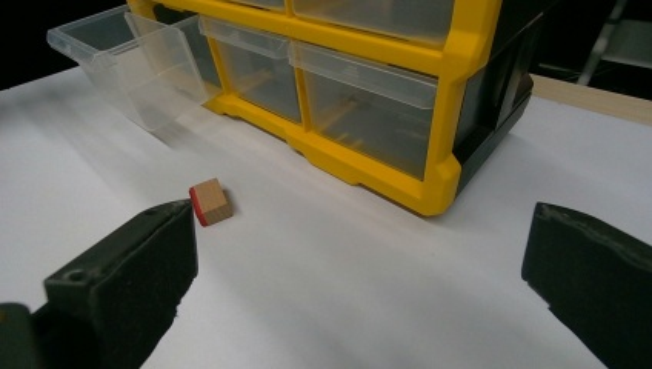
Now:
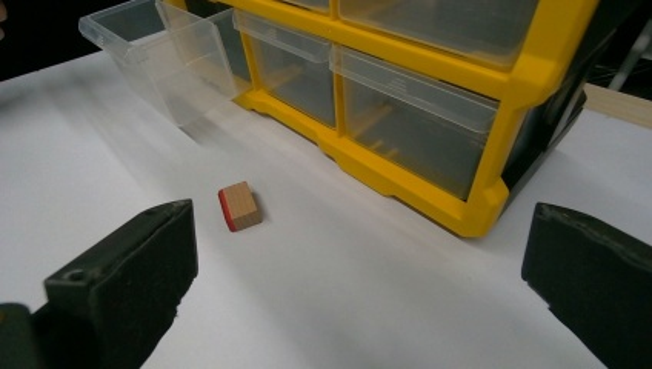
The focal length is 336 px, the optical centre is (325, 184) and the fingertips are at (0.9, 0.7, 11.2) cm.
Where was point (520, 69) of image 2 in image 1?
[451, 45]
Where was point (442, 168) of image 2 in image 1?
[400, 151]
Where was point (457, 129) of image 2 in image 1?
[408, 111]
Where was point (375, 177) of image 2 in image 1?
[342, 167]
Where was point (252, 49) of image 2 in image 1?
[220, 55]
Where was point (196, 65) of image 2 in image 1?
[167, 74]
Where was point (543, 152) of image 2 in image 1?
[494, 132]
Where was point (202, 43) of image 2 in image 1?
[172, 53]
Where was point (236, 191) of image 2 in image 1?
[206, 187]
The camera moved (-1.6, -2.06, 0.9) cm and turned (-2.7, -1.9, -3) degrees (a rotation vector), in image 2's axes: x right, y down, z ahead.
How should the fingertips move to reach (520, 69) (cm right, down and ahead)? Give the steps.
Match in image 1: (451, 45)
Lens distortion: small
Corrected for the turn = (451, 45) rotated by (2.7, 1.9, 3) degrees = (474, 31)
Disparity in x = 474 - 520 = -46 px
Pixels from centre = 474 - 325 = 149 px
Depth = (focal length * move right - pixels from centre * move ahead) / disparity = (336 * (-1.6) - 149 * 0.9) / (-46) = (-537.6 - 134.1) / (-46) = -671.7 / (-46) = 14.6 cm
Right of the camera = (x - centre x) * depth / focal length = (520 - 325) * 14.6 / 336 = 8.5 cm
Down from the camera = (y - centre y) * depth / focal length = (69 - 184) * 14.6 / 336 = -5.0 cm
Offset = (right, down, depth) - fingertips = (8.5, -5.0, 14.6) - (0.9, 0.7, 11.2) = (7.6, -5.7, 3.4) cm
Is that point where the fingertips would close? no
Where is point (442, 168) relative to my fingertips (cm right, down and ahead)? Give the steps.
Match in image 1: (400, 151)
Lens distortion: small
Corrected for the turn = (400, 151) rotated by (2.7, 1.9, 3) degrees = (414, 139)
Disparity in y = 139 - 168 = -29 px
Pixels from centre = 139 - 184 = -45 px
Depth = (focal length * move down - pixels from centre * move ahead) / disparity = (336 * (-2.06) - (-45) * 0.9) / (-29) = (-692.16 - (-40.5)) / (-29) = -651.66 / (-29) = 22.5 cm
Right of the camera = (x - centre x) * depth / focal length = (442 - 325) * 22.5 / 336 = 7.8 cm
Down from the camera = (y - centre y) * depth / focal length = (168 - 184) * 22.5 / 336 = -1.1 cm
Offset = (right, down, depth) - fingertips = (7.8, -1.1, 22.5) - (0.9, 0.7, 11.2) = (6.9, -1.8, 11.3) cm
Is that point where the fingertips would close? no
